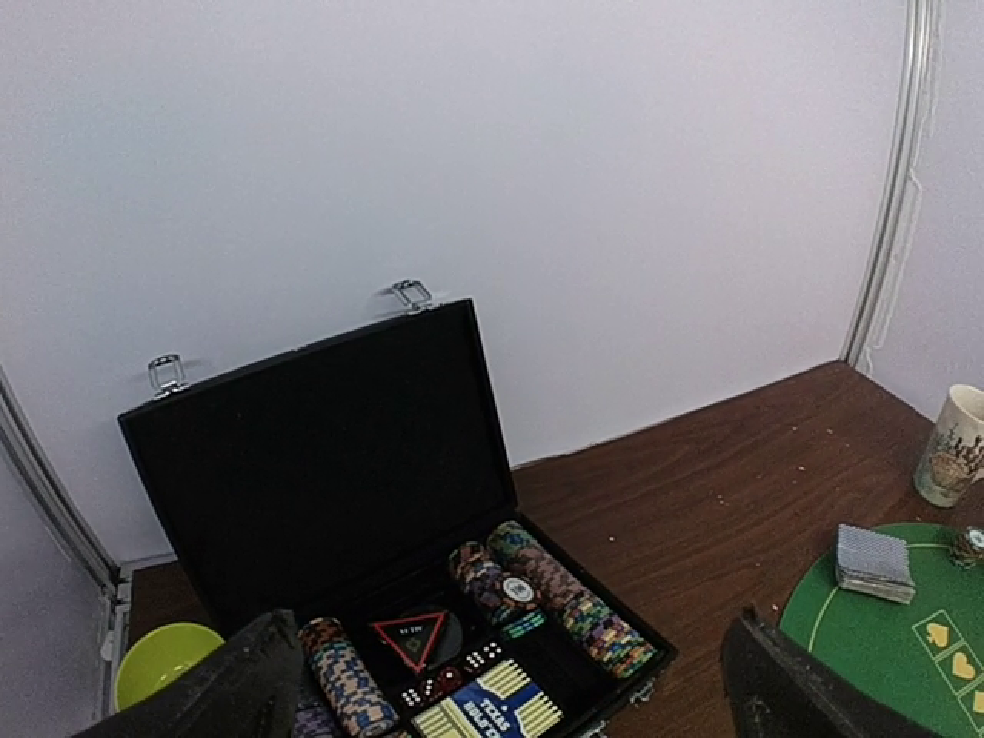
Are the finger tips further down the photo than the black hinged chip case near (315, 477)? Yes.
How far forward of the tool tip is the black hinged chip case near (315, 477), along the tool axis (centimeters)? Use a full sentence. In the pointing direction, the distance still to close between the jaws and the black hinged chip case near (315, 477) is 25.0 centimeters.
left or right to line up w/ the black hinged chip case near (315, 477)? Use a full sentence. To bring the tool in line with the black hinged chip case near (315, 477), nudge it left.
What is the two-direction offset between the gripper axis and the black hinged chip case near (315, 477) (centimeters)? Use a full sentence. In the gripper frame, pointing the fingers straight at the black hinged chip case near (315, 477) calls for a shift of 15.4 centimeters left and 13.9 centimeters down.
